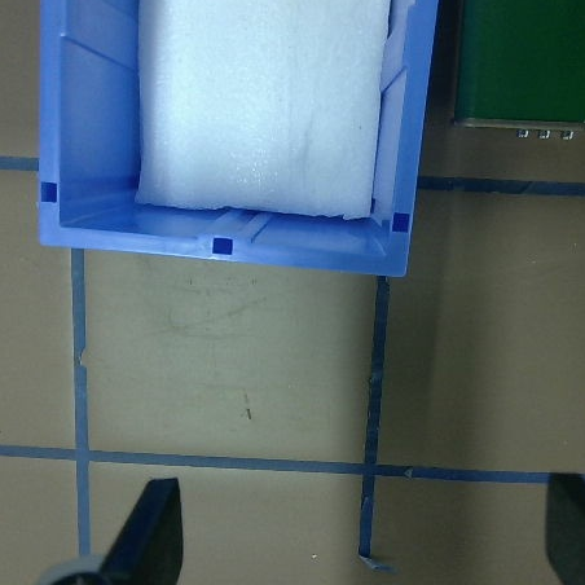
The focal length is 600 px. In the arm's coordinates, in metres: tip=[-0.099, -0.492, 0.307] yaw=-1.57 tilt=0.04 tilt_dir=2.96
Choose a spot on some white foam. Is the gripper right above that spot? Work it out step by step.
White foam: pixel (262, 55)
Spot straight below the gripper: (334, 291)
Error right in the picture ≈ -0.046 m
Error up in the picture ≈ 0.169 m
Picture right, in the arm's axes = (cos(yaw), sin(yaw)) = (cos(-1.57), sin(-1.57)) = (0.001, -1.000)
Picture up, in the arm's axes = (-sin(yaw), cos(yaw)) = (1.000, 0.001)
Move = error right * picture right + error up * picture up = -0.046 * (0.001, -1.000) + 0.169 * (1.000, 0.001) = (0.169, 0.046) m
New position = tip + move = (-0.099, -0.492) + (0.169, 0.046) = (0.070, -0.446) m
Distance to move = sqrt(0.169^2 + 0.046^2) = 0.175 m
Lined up (within 0.02 m)? 0.175 >= 0.02, so no
